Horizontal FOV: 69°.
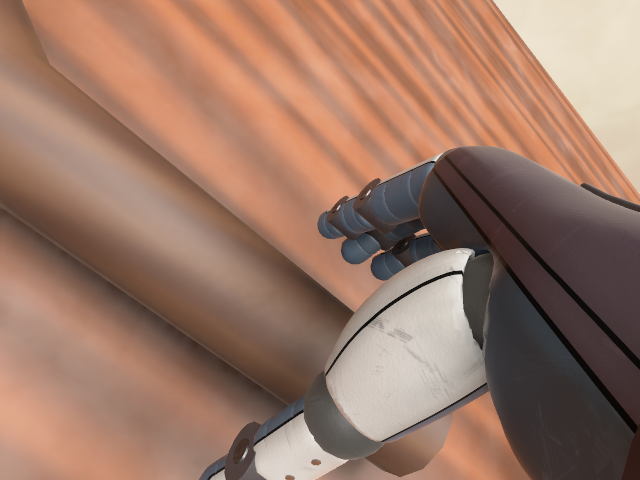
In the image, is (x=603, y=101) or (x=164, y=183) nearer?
(x=164, y=183)

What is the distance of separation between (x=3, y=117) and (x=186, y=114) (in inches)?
3.82

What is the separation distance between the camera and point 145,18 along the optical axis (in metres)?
0.22

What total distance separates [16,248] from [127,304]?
0.126ft

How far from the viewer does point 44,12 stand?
0.19 m

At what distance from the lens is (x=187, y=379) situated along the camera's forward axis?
169 mm

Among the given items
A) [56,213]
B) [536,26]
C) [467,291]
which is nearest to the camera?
[467,291]

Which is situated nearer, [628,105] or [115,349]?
[115,349]

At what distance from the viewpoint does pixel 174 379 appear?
0.545 feet

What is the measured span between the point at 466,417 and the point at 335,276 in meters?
0.11

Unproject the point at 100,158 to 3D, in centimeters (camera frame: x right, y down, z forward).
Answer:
(-6.2, -2.3, 13.3)

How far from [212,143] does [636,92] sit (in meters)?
3.20

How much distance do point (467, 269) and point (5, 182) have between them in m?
0.12

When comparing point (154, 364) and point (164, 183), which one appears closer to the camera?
point (164, 183)

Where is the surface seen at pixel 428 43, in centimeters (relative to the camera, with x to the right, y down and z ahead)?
(9.6, -17.4, 41.5)

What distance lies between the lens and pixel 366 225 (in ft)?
0.51

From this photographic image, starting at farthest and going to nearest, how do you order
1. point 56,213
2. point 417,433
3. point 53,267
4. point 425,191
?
point 417,433 > point 53,267 > point 56,213 > point 425,191

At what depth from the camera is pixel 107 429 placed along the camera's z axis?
14.7 centimetres

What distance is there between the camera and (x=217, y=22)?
250 millimetres

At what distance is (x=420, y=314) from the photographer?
76 millimetres

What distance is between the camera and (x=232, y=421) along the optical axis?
0.17 meters

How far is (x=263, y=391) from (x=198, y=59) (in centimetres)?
16.0

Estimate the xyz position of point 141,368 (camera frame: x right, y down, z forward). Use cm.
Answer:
(-6.1, 4.4, 16.0)
